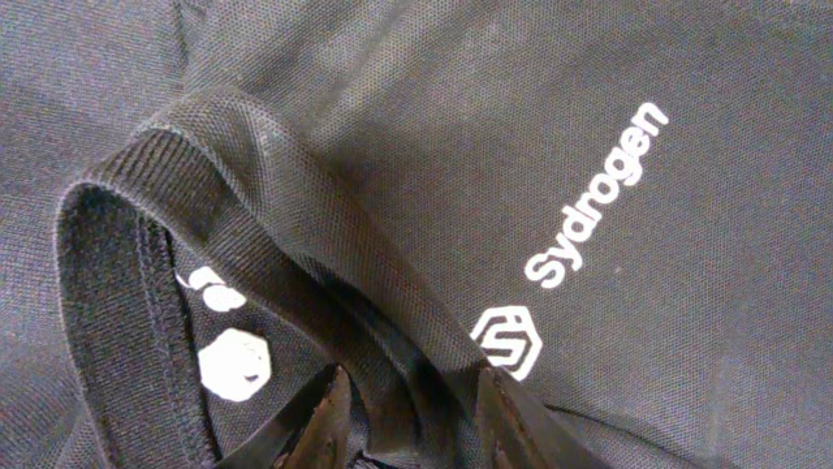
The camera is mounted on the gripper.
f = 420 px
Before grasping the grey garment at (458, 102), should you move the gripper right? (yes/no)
yes
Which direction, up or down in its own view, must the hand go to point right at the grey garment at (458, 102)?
up
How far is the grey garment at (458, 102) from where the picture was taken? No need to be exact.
13 cm
